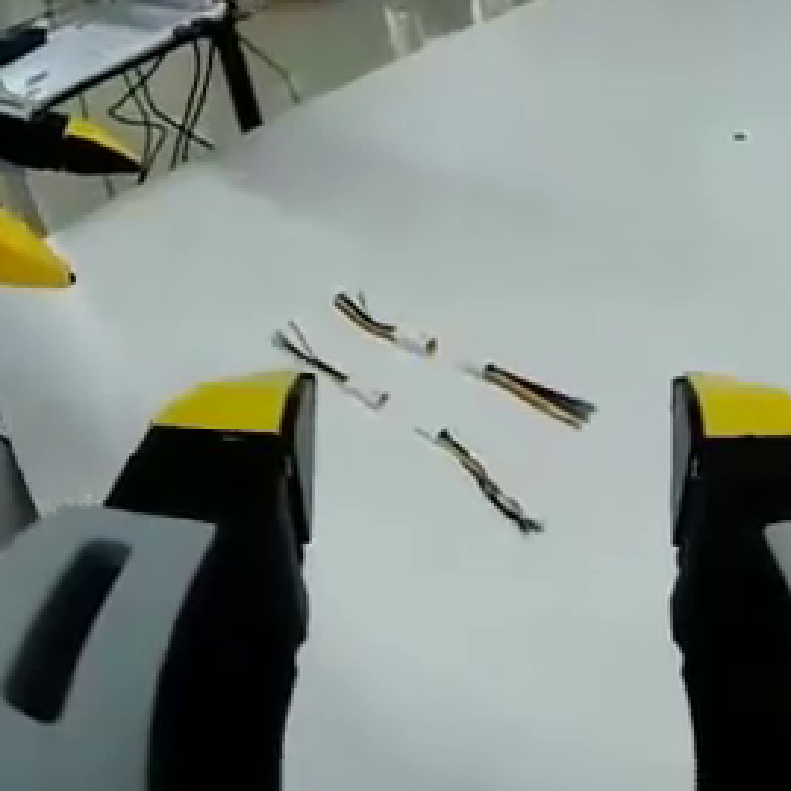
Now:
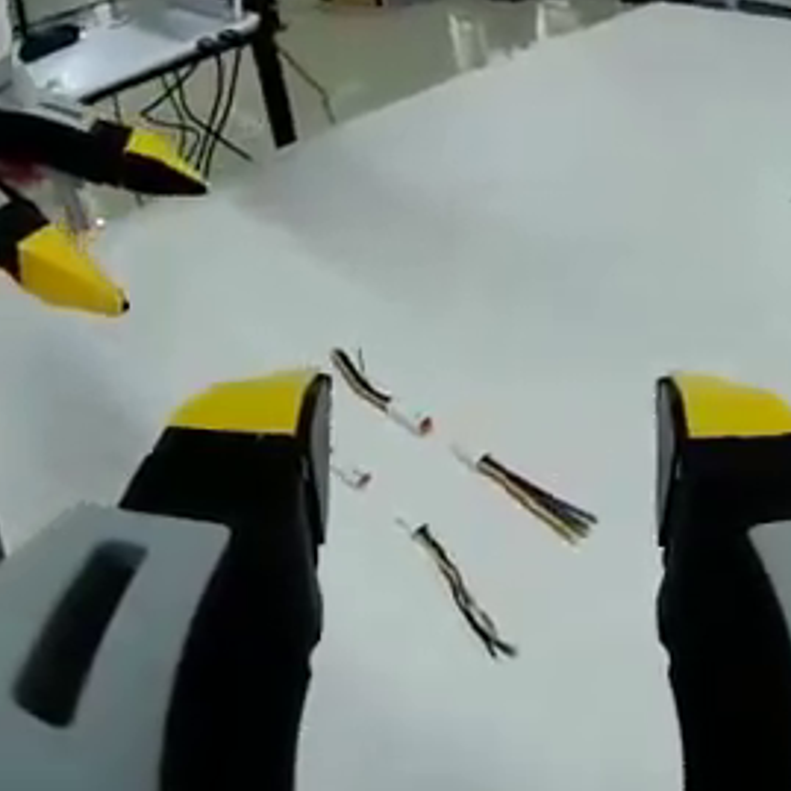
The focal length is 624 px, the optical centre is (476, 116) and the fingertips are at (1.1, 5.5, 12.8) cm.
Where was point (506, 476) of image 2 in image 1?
[511, 380]
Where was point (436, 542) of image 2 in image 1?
[457, 443]
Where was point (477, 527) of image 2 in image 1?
[492, 426]
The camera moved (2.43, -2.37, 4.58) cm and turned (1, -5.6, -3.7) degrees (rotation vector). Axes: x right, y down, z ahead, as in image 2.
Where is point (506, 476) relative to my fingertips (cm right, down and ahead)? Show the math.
Match in image 1: (511, 380)
Lens distortion: too large to triangulate
Estimated depth ≈ 27.2 cm
Right of the camera ≈ 1.5 cm
Down from the camera ≈ 17.9 cm
From the fingertips = (right, down, depth) − fingertips = (1.5, 17.9, 27.2) − (1.1, 5.5, 12.8) = (0.4, 12.4, 14.4) cm
Between the fingers? no
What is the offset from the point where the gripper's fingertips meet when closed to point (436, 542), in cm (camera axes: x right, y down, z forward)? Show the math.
Match in image 1: (457, 443)
Lens distortion: too large to triangulate
Estimated depth ≈ 23.8 cm
Right of the camera ≈ -1.9 cm
Down from the camera ≈ 19.6 cm
From the fingertips = (right, down, depth) − fingertips = (-1.9, 19.6, 23.8) − (1.1, 5.5, 12.8) = (-3.0, 14.1, 11.0) cm
Between the fingers? no
